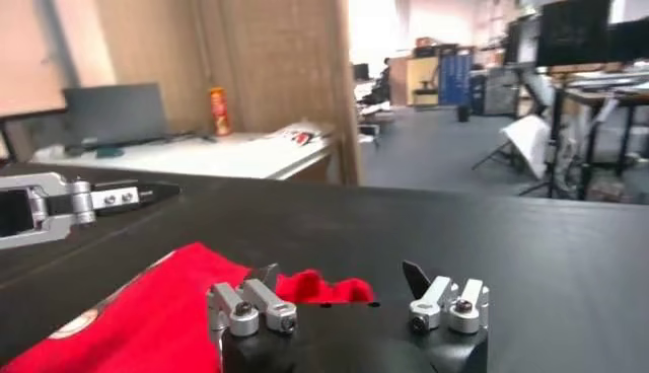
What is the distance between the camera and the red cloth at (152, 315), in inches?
Roughly 12.7 in.
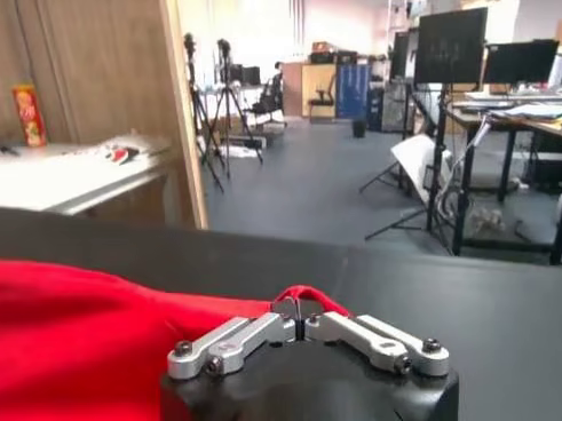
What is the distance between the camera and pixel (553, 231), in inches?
Roughly 95.6 in.
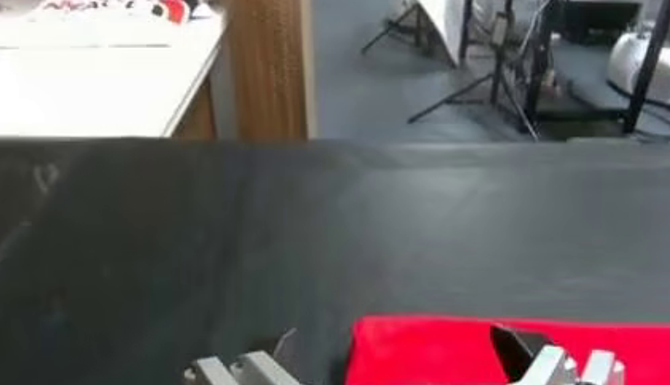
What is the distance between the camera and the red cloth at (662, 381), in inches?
Roughly 9.3 in.
